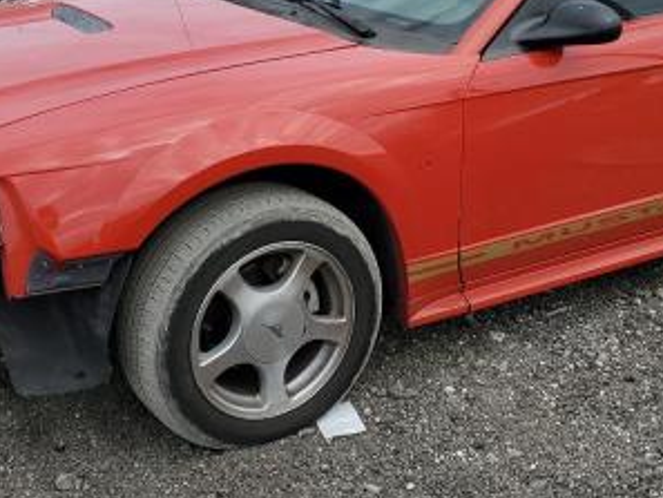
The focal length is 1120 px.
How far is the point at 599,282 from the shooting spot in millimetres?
4022

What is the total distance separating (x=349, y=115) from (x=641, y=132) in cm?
107

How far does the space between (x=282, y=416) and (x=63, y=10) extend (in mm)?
1536

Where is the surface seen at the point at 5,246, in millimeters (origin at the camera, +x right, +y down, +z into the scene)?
(-755, -8, 2651)

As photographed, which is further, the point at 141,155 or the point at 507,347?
the point at 507,347

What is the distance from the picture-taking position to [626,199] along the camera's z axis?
3.56 meters

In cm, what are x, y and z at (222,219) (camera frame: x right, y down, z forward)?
(-27, -7, 282)

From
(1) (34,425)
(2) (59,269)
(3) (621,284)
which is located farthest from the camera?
(3) (621,284)

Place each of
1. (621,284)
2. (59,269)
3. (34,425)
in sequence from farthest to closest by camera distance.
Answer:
(621,284)
(34,425)
(59,269)

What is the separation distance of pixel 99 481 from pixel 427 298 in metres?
1.03

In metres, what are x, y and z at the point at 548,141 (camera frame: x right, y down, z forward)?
(0.64, -0.32, 3.29)

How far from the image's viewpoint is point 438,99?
3.07 m

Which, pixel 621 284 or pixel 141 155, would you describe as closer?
pixel 141 155

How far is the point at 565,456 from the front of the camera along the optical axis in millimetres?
3056

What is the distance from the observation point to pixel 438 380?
341 centimetres

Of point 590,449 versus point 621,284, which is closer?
point 590,449

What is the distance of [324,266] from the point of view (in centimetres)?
305

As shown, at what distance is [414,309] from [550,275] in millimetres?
506

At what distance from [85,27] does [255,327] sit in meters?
1.11

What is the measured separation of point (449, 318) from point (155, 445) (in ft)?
3.20

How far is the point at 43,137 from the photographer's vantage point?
106 inches

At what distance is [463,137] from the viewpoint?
10.3ft

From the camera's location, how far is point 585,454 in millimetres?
3067
